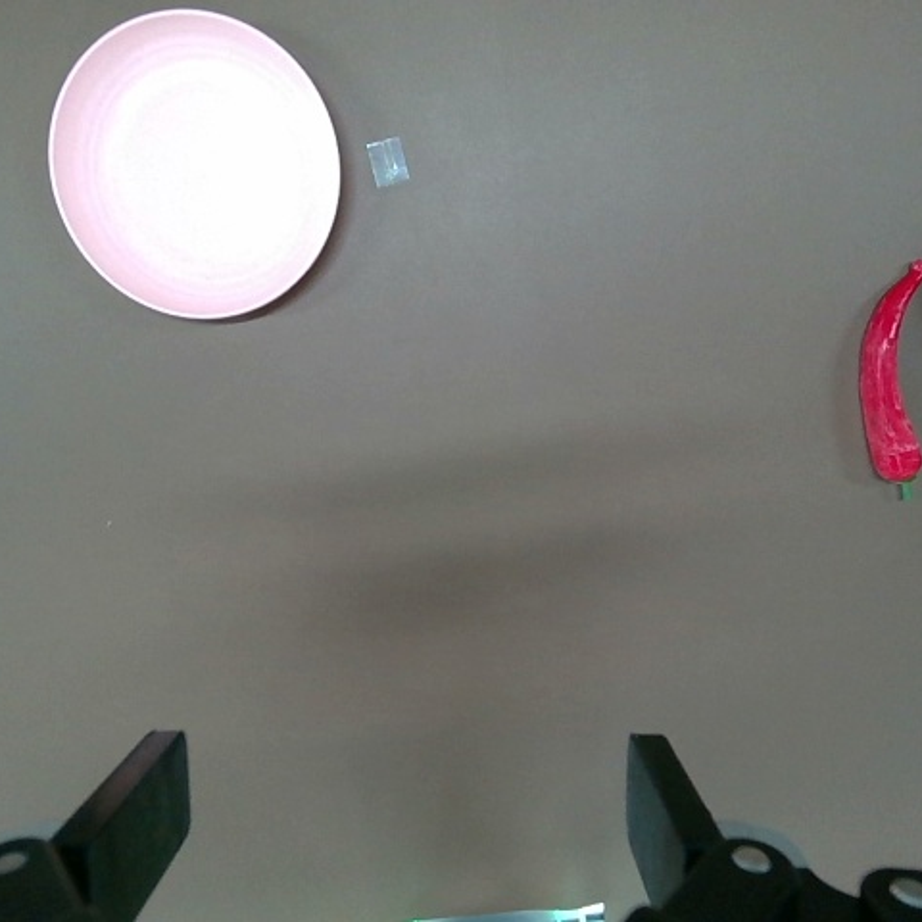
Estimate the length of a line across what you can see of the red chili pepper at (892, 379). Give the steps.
True size ≈ 14.5 cm
Edge pixels: (890, 480), (895, 283)
Apparent size = √((895 − 890)² + (480 − 283)²) = 197 px
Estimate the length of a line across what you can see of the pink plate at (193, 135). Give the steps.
True size ≈ 19.5 cm
Edge pixels: (50, 164), (339, 164)
Apparent size = 339 − 50 = 289 px
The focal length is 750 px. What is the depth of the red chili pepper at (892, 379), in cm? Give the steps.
Distance = focal length × true size ÷ apparent size = 750 × 14.5 ÷ 197 = 55.2 cm
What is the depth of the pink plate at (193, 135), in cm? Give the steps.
Distance = focal length × true size ÷ apparent size = 750 × 19.5 ÷ 289 = 50.6 cm
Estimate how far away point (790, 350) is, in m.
0.549
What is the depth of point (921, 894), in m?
0.094
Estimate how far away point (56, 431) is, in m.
0.568
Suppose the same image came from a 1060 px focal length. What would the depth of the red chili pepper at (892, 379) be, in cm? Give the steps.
Distance = focal length × true size ÷ apparent size = 1060 × 14.5 ÷ 197 = 78.0 cm
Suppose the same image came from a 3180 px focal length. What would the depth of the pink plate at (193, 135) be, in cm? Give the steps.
Distance = focal length × true size ÷ apparent size = 3180 × 19.5 ÷ 289 = 214.6 cm
